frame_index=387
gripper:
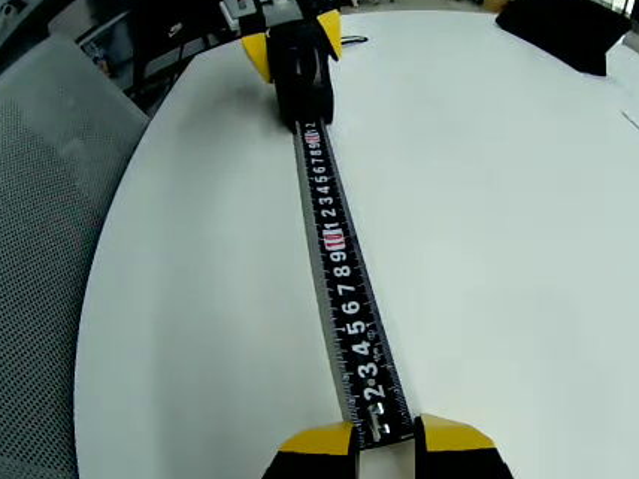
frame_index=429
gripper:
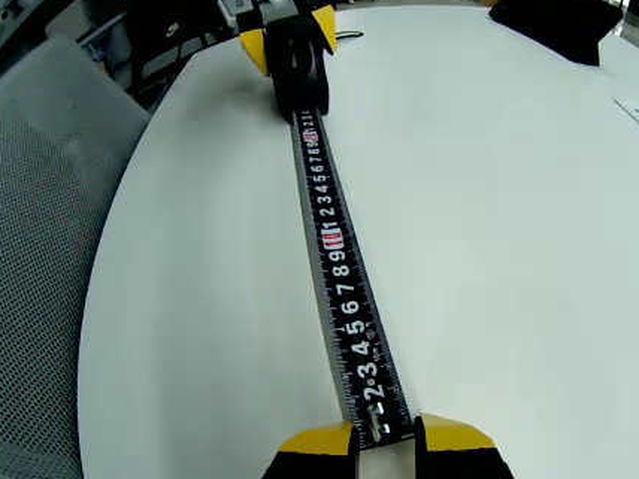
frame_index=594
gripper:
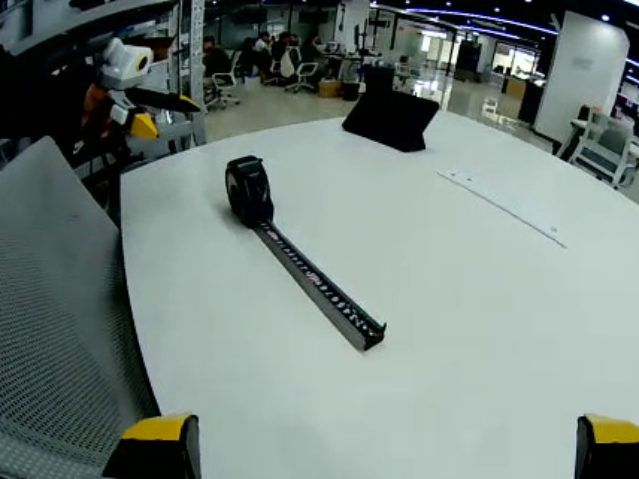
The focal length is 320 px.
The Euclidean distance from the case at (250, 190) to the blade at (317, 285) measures 7 inches.
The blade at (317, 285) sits 13 inches from the camera.
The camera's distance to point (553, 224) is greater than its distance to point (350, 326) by 7 inches.
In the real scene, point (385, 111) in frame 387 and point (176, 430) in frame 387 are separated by 11 inches, point to point.
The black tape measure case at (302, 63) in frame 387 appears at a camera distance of 8 inches.
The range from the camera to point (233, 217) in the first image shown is 8 inches.
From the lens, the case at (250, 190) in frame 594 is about 16 inches away.
